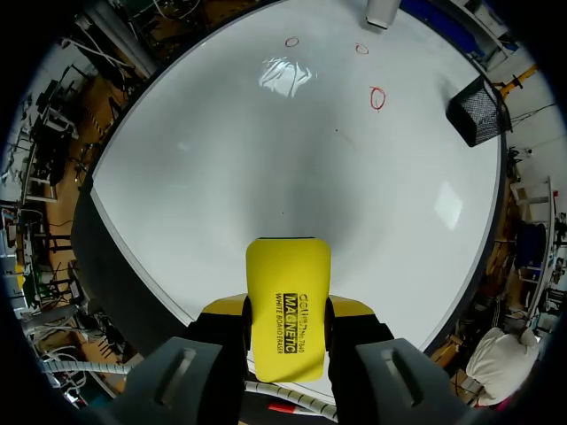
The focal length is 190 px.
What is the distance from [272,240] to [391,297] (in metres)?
0.160

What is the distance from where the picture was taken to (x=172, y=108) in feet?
0.601

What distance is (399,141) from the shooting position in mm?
177

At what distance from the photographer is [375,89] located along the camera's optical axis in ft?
0.592

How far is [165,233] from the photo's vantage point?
0.175 metres

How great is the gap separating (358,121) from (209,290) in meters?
0.243

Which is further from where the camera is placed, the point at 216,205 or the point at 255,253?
the point at 216,205

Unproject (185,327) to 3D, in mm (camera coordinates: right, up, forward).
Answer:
(-122, -131, 169)

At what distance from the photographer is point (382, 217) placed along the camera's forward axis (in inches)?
6.85

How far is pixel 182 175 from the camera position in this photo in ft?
0.585

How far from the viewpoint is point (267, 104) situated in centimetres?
18.1

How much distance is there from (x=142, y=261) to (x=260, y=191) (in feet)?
0.569

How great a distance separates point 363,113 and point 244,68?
16.4cm

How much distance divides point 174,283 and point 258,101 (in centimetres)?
22.7

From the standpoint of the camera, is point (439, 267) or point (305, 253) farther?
point (439, 267)

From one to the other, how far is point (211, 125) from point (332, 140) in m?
0.135

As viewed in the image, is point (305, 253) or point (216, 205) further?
point (216, 205)

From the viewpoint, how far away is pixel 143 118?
18.4 centimetres

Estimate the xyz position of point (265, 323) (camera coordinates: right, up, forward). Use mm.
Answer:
(-12, -58, 89)

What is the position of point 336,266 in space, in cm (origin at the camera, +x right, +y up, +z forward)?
(4.6, -4.8, 17.3)

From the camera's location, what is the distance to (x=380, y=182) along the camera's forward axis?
0.575 feet
